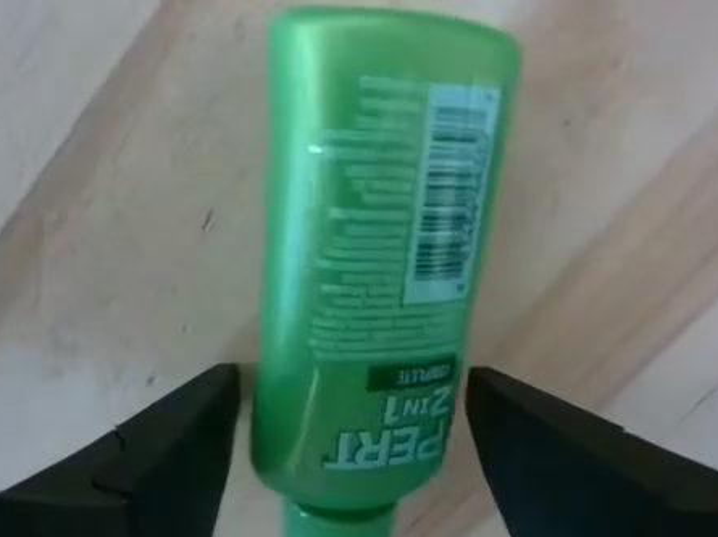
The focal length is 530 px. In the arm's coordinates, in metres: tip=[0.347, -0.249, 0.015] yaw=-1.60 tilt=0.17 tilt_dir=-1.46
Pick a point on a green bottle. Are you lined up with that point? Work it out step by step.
Green bottle: at (384, 257)
Going straight down, the gripper lands at: (352, 386)
Gap right in the image ≈ -0.001 m
Gap up in the image ≈ 0.033 m
Image right, in the arm's axes = (cos(yaw), sin(yaw)) = (cos(-1.60), sin(-1.60)) = (-0.029, -1.000)
Image up, in the arm's axes = (-sin(yaw), cos(yaw)) = (1.000, -0.029)
Move = gap right × image right + gap up × image up = -0.001 × (-0.029, -1.000) + 0.033 × (1.000, -0.029) = (0.033, 0.000) m
New position = tip + move = (0.347, -0.249) + (0.033, 0.000) = (0.380, -0.249) m
Length of the move = √(0.033² + 0.000²) = 0.033 m
Lined up (within 0.02 m)? 0.033 ≥ 0.02, so no
